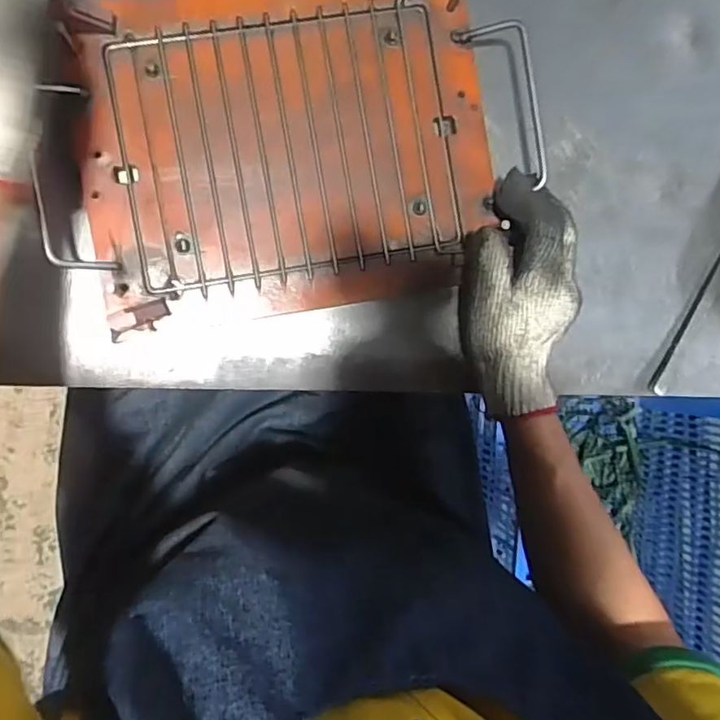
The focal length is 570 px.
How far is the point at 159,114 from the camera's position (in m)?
0.408

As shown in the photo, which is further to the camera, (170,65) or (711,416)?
(711,416)

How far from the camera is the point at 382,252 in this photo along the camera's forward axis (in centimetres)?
44.1

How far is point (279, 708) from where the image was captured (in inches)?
9.16

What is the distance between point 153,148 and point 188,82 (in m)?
0.056

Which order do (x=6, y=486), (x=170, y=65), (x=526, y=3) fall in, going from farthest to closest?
(x=6, y=486) → (x=526, y=3) → (x=170, y=65)

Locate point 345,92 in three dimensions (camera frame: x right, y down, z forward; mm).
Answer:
(-12, -204, 430)

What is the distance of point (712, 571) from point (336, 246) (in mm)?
1020

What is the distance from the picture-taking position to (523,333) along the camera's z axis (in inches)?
15.86

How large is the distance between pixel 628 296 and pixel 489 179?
0.513ft

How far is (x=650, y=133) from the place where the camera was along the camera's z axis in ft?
1.588

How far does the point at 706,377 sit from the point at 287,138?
1.304 ft

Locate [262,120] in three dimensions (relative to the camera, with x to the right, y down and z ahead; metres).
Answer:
(-0.074, -0.180, 0.422)

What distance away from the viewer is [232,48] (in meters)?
0.416

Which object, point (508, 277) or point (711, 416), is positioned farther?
point (711, 416)

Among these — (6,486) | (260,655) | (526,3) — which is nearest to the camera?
(260,655)

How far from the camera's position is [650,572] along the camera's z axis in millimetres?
1216

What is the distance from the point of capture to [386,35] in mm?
434

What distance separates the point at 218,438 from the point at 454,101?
1.153ft

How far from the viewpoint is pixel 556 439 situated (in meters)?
0.428

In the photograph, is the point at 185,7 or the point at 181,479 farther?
the point at 181,479

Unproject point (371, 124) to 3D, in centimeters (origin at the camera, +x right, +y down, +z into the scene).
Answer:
(0.8, -18.0, 43.5)

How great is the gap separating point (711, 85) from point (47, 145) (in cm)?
52.8
